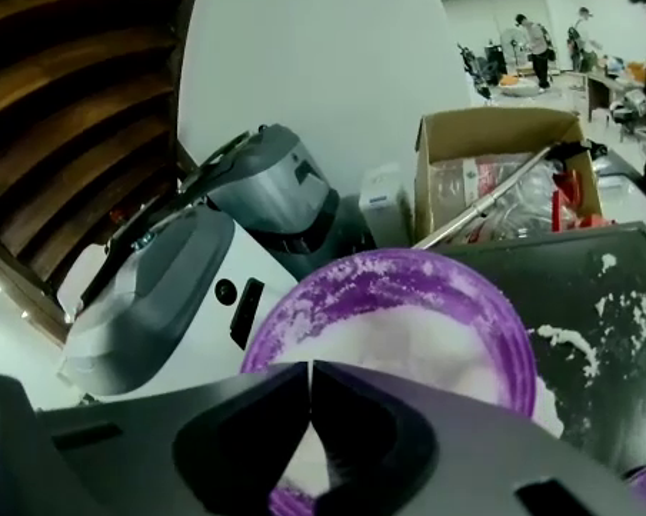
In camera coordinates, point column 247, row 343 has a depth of 16 in.
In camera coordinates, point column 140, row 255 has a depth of 11 in.
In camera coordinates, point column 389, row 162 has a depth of 42 in.
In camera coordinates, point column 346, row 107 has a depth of 36 in.
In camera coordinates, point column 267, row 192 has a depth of 31 in.
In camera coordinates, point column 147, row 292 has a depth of 11 in.
